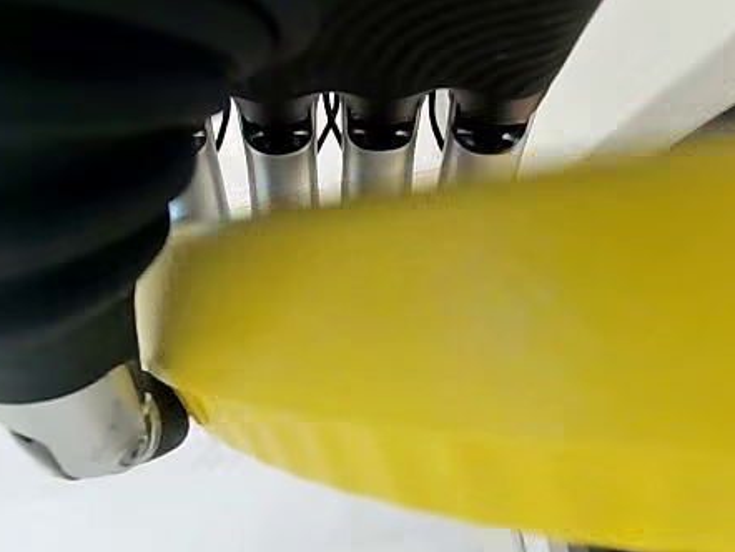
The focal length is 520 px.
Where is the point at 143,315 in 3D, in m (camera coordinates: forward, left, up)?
(0.094, 0.041, -0.007)

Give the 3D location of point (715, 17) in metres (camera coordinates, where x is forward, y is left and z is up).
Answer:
(0.229, -0.138, 0.102)

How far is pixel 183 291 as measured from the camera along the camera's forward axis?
0.09 m

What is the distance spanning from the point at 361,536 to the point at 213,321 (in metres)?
0.57

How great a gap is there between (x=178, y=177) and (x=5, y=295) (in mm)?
25

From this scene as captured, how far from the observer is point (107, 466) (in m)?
0.10

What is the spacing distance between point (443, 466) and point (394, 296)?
21 mm

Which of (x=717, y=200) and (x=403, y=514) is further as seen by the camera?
(x=403, y=514)

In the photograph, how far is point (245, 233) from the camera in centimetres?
7.7

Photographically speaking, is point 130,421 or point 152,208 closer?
point 152,208

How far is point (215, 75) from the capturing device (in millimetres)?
63

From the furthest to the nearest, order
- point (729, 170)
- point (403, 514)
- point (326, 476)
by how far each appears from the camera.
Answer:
point (403, 514)
point (326, 476)
point (729, 170)

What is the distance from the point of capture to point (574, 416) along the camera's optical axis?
0.05 metres

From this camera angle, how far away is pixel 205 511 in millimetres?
561

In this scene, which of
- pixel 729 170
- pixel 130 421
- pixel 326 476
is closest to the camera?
pixel 729 170

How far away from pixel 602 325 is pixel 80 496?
0.64 metres

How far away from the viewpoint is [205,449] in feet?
1.87

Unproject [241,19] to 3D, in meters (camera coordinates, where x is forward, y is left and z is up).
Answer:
(0.059, 0.014, 0.028)

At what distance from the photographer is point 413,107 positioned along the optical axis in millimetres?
129

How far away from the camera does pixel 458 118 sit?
4.76 inches

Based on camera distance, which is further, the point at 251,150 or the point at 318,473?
the point at 251,150

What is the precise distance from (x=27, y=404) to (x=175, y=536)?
57.0 centimetres

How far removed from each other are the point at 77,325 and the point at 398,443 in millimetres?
47
